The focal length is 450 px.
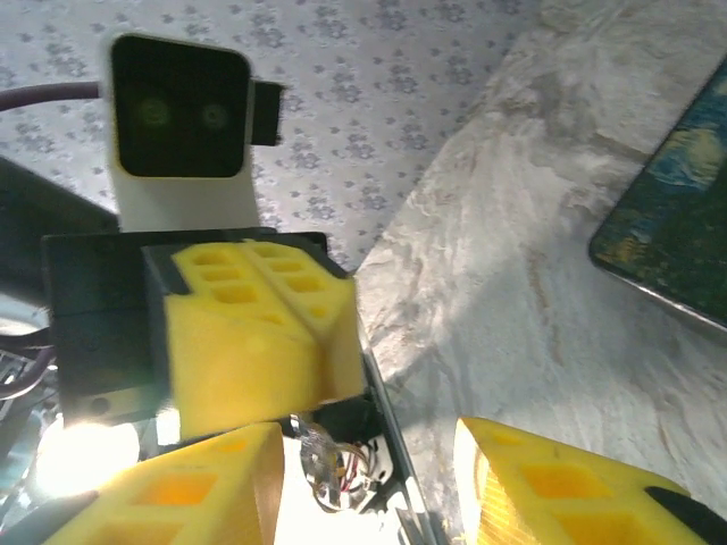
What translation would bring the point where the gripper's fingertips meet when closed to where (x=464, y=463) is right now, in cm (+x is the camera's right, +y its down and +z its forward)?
(1.8, 0.2, -0.7)

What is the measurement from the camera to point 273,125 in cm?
16.2

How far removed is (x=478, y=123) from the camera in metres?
0.601

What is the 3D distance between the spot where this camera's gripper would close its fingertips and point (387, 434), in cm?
38.6

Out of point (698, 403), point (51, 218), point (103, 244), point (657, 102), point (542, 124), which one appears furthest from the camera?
point (542, 124)

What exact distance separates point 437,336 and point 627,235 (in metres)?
0.263

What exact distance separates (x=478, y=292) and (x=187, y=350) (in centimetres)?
37.6

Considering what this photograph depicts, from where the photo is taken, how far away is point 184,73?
0.136 meters

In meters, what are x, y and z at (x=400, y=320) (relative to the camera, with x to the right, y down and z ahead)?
(0.043, 0.058, 0.544)

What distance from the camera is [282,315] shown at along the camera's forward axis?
0.100 metres

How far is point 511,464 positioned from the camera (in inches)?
2.77

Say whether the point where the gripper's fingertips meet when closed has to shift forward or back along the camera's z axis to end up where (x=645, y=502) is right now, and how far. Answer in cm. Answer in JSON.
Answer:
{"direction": "back", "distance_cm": 3.4}

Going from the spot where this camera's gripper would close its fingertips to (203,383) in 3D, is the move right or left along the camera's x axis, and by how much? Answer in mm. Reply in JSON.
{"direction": "left", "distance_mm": 36}

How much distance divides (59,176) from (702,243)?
73.3 centimetres

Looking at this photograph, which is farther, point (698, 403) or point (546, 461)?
point (698, 403)

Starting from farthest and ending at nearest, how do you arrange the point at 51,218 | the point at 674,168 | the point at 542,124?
the point at 542,124
the point at 674,168
the point at 51,218

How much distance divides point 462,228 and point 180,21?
0.452m

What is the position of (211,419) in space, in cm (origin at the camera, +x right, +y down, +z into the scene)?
(-3.4, 3.2, 9.7)

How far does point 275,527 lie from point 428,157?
675mm

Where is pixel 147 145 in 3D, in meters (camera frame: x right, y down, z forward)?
(-0.070, -0.041, 0.141)

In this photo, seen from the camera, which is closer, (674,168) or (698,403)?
(674,168)

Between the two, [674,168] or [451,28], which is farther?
[451,28]

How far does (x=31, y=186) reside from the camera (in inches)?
7.51

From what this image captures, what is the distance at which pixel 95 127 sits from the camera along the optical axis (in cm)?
60.5

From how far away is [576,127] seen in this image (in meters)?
0.426

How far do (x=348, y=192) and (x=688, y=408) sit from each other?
549mm

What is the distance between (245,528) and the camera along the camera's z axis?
68 millimetres
